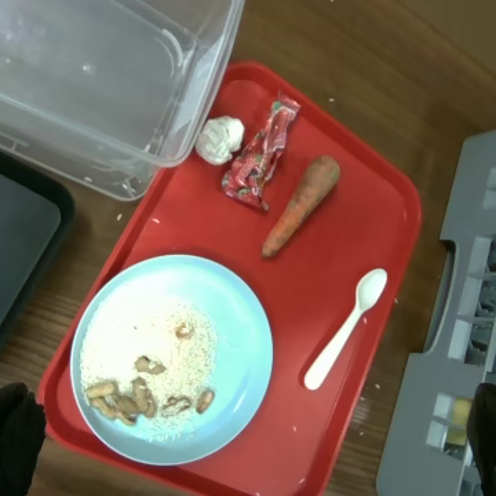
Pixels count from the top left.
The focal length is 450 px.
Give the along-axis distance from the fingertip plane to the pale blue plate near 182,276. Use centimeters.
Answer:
29
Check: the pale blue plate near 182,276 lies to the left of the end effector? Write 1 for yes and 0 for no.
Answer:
1
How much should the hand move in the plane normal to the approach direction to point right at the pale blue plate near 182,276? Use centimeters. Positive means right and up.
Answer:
(-7, -13)
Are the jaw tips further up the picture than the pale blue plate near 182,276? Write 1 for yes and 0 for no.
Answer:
0
